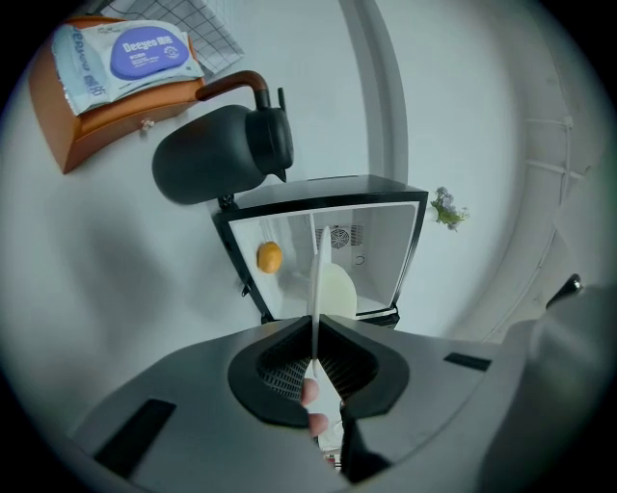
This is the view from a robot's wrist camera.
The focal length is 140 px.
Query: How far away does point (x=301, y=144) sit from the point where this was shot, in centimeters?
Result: It's roughly 69.4 cm from the lens.
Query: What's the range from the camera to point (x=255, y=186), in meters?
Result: It's about 0.224 m away.
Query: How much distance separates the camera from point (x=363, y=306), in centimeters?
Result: Roughly 47.9 cm.
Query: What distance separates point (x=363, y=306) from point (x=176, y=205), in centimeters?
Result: They're about 58.8 cm apart.
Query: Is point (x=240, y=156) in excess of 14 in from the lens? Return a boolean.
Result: False
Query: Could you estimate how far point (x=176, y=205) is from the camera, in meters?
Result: Approximately 0.203 m.
